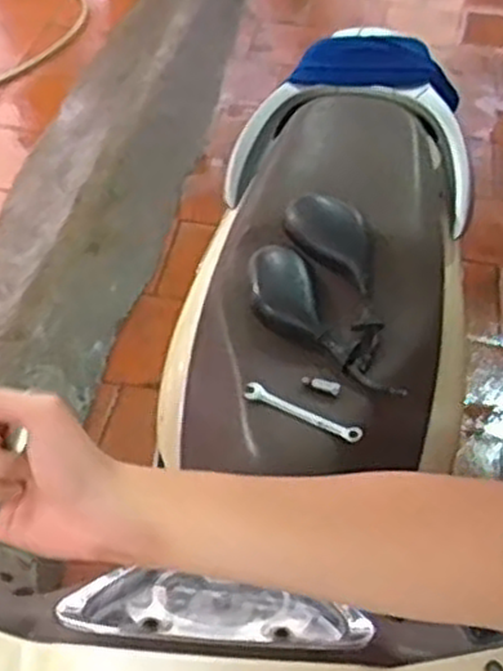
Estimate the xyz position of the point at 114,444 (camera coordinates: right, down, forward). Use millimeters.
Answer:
(-309, 248, 1946)

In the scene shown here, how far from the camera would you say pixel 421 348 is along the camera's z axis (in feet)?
3.628

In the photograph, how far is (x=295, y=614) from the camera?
590mm

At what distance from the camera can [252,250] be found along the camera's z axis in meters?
1.187

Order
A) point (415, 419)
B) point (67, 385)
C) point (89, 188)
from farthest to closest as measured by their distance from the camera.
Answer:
point (89, 188) → point (67, 385) → point (415, 419)

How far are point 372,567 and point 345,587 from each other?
21 millimetres

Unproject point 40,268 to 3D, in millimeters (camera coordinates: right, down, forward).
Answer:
(-524, -168, 2153)

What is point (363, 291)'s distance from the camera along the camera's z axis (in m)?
1.108

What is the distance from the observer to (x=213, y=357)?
3.719ft

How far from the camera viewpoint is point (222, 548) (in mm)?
522

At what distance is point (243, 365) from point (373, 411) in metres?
0.177

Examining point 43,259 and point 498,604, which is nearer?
point 498,604

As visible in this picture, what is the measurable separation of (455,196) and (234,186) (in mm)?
342

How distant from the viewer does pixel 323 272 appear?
1.130 meters

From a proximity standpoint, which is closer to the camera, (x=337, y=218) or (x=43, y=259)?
(x=337, y=218)

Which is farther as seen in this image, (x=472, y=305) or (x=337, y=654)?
(x=472, y=305)

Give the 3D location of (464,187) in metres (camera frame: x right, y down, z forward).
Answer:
(0.325, -0.226, 1.258)

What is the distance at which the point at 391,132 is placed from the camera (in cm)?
128.6

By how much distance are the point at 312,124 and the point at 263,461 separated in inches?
23.21

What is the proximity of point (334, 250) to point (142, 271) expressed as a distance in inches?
47.31

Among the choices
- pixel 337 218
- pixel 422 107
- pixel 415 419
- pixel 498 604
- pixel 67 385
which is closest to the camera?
pixel 498 604

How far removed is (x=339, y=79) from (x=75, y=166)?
4.211 ft

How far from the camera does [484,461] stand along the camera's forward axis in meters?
1.871
